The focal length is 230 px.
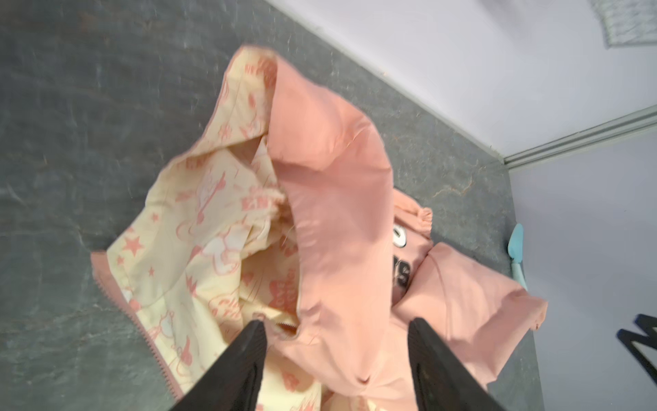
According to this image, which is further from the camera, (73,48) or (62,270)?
(73,48)

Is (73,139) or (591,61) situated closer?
(73,139)

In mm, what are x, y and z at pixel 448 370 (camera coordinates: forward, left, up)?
(63, -32, -43)

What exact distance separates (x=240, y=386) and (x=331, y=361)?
0.106 meters

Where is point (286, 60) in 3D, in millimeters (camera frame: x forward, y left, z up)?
(331, 66, 191)

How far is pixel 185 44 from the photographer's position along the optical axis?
26.1cm

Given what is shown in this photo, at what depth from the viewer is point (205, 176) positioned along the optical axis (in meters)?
0.209

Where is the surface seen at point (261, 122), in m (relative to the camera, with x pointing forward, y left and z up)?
(0.247, 0.076, 0.080)

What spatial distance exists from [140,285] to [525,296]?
577 mm

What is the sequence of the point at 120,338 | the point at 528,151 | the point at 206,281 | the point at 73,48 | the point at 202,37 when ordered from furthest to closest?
the point at 528,151
the point at 202,37
the point at 73,48
the point at 120,338
the point at 206,281

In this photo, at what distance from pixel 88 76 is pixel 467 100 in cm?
62.8

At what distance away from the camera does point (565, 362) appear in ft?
1.785

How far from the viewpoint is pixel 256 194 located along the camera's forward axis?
0.607 ft

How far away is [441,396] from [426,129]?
49.4 cm

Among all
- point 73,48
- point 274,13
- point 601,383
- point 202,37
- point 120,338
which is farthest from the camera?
point 601,383

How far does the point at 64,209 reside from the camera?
18.6cm

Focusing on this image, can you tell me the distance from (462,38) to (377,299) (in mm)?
448

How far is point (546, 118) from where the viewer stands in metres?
0.559

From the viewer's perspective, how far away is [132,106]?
0.223 metres

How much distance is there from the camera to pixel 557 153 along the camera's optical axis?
63.5cm

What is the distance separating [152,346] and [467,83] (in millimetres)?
628

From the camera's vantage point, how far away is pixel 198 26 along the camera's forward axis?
0.274 metres

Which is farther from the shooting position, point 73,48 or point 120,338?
point 73,48
